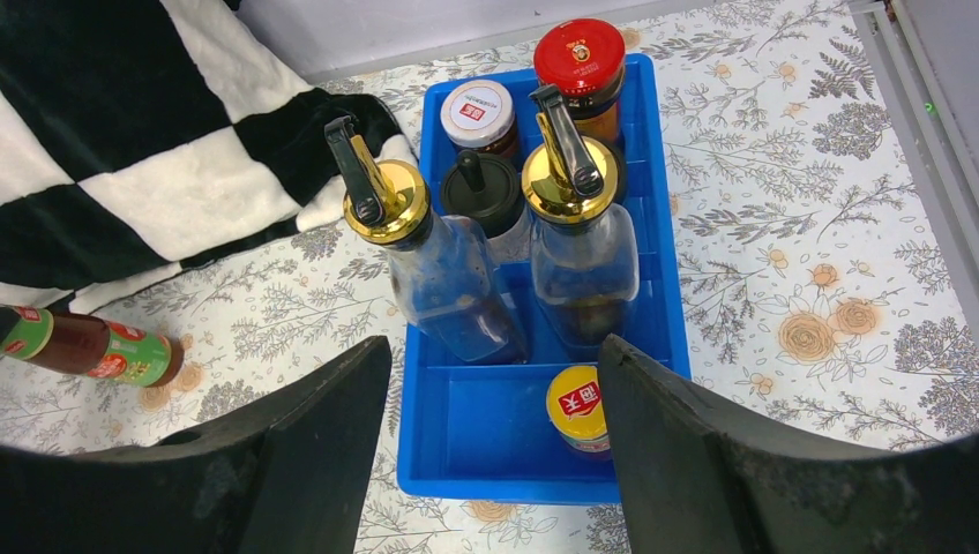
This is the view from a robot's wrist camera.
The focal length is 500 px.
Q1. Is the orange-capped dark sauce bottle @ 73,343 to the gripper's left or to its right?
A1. It's left for the orange-capped dark sauce bottle @ 73,343.

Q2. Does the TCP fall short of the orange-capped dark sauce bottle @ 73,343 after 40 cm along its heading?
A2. no

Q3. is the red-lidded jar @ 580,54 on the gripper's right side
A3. yes

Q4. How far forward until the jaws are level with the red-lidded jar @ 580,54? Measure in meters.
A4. Estimated 0.274 m.

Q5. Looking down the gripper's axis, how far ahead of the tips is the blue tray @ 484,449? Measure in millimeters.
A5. About 76 mm, forward only.

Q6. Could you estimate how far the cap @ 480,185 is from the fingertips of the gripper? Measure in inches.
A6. Estimated at 9.0 in.

